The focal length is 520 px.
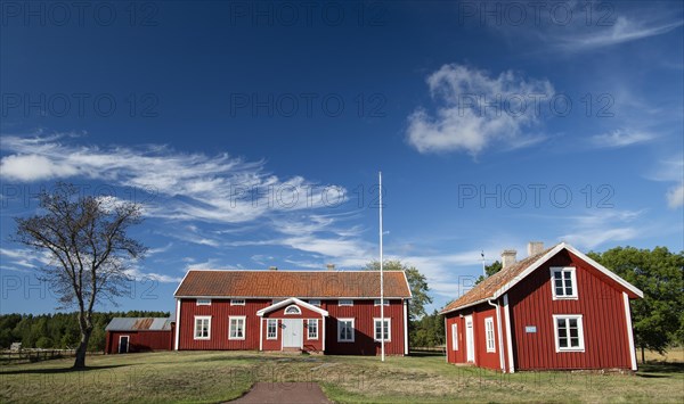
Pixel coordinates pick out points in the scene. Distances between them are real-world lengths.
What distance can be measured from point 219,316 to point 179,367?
56.7 feet

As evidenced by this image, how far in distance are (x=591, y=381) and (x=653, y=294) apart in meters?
18.2

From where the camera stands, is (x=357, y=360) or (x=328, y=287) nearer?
(x=357, y=360)

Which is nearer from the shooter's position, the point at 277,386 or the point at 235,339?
the point at 277,386

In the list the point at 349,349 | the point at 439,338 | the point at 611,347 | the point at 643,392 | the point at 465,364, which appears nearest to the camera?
the point at 643,392

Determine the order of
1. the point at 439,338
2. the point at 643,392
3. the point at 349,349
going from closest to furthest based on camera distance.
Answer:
the point at 643,392 < the point at 349,349 < the point at 439,338

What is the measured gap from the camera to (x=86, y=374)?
22719 mm

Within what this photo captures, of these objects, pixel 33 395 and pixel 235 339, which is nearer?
pixel 33 395

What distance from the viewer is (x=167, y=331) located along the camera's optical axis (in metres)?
48.4

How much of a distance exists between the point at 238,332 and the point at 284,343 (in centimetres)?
441

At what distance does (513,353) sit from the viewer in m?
22.9

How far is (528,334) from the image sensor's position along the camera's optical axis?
2327cm

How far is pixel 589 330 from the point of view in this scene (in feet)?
76.6

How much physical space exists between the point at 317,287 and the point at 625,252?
2283 cm

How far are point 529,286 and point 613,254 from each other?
625 inches

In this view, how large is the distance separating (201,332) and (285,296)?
7089 millimetres

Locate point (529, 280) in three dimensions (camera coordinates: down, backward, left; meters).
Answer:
(3.60, -23.92, -8.58)

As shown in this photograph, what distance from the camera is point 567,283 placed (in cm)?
2398

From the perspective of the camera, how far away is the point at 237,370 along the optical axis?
2261cm

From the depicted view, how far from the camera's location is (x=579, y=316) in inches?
925

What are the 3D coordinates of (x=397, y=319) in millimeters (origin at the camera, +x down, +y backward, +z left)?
(9269, -41281, -4365)

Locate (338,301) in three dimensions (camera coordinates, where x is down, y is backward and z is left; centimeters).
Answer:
(789, -4159, 32)

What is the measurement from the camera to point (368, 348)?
133ft
